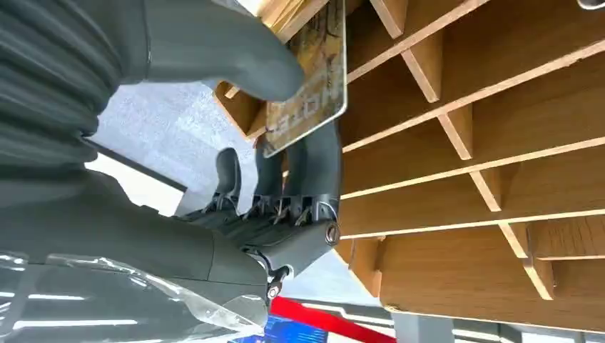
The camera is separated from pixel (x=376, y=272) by 23.3 cm.
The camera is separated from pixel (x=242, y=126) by 18.5 cm.
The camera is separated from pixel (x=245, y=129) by 18.6 cm.
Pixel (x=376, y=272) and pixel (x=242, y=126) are 14.6 cm apart.
